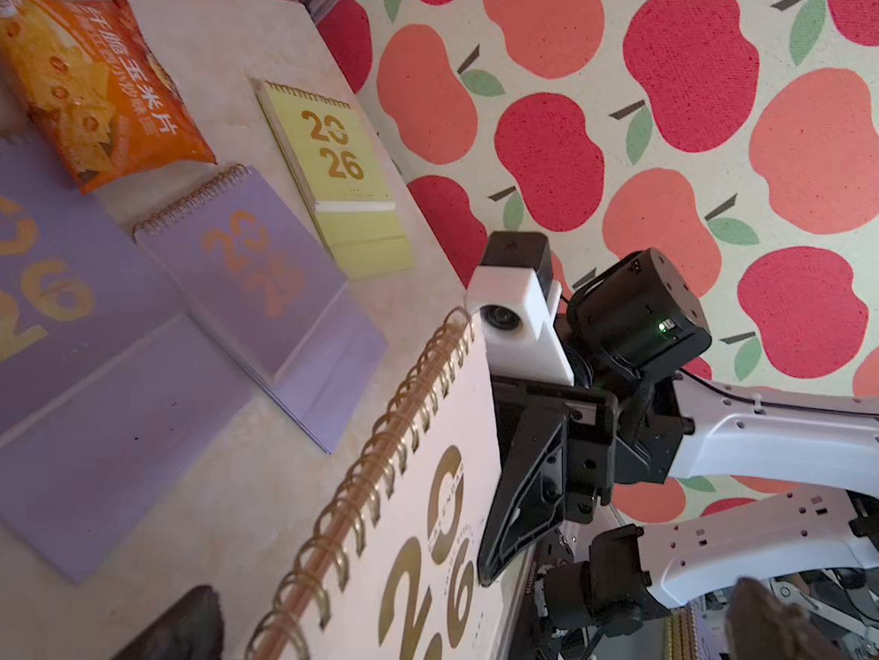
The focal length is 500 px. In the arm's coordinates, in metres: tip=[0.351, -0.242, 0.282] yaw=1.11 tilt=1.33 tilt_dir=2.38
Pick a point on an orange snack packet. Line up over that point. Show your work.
Orange snack packet: at (93, 86)
Where the gripper would land: (376, 626)
Offset right in the picture: about -0.123 m
Offset up in the picture: about 0.301 m
Picture right, in the arm's axes = (cos(yaw), sin(yaw)) = (cos(1.11), sin(1.11)) = (0.445, 0.896)
Picture up, in the arm's axes = (-sin(yaw), cos(yaw)) = (-0.896, 0.445)
Move = offset right * picture right + offset up * picture up = -0.123 * (0.445, 0.896) + 0.301 * (-0.896, 0.445) = (-0.324, 0.024) m
Target = tip + move = (0.351, -0.242) + (-0.324, 0.024) = (0.027, -0.218) m
Length of the move = sqrt((-0.324)^2 + 0.024^2) = 0.325 m
Lined up before the move (within 0.02 m)? 0.325 >= 0.02, so no
